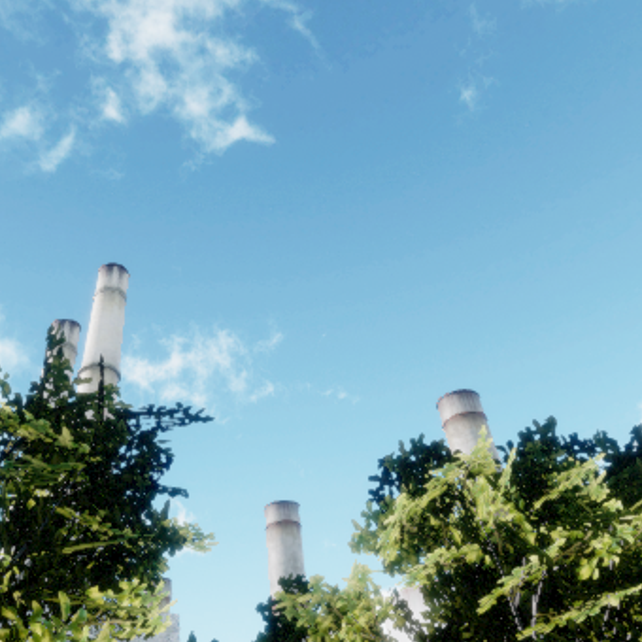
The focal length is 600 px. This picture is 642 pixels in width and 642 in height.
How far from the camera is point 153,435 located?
10.2 meters

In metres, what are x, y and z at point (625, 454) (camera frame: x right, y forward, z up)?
(7.83, 15.64, -3.49)

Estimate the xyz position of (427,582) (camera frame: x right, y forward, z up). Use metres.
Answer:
(1.74, 10.00, -4.35)

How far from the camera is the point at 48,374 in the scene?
32.9ft

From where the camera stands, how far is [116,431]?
9.06 meters

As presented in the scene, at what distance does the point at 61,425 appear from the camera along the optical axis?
9.63 m

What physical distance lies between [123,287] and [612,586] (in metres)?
36.5

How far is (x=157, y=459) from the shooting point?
33.6 feet

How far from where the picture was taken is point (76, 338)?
144 feet

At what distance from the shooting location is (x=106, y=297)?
1522 inches

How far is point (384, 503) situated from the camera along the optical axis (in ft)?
37.2

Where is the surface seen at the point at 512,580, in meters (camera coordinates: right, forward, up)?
(2.66, 8.48, -3.66)

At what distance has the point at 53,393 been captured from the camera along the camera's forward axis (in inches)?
389
